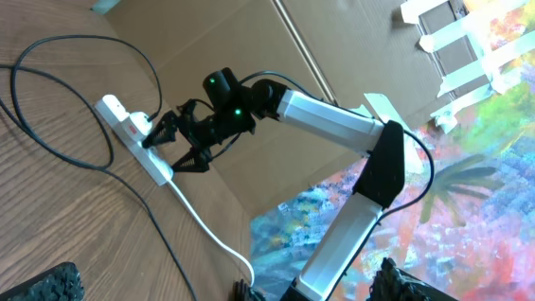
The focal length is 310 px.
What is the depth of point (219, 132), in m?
0.599
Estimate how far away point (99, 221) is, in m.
0.431
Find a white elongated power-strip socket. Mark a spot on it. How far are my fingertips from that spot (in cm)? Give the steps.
Where the fingertips would meet: at (229, 279), depth ≈ 9.5 cm
White elongated power-strip socket: at (130, 124), depth ≈ 57.7 cm
Forward = object depth - fingertip depth = 57.7 - 9.5 = 48.2 cm
Right of the fingertips ≈ -19.2 cm
Down from the fingertips ≈ -12.2 cm
Straight-line distance = sqrt(forward^2 + right^2 + down^2) = sqrt(48.2^2 + (-19.2)^2 + (-12.2)^2) = 53.3 cm
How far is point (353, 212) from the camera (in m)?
0.502
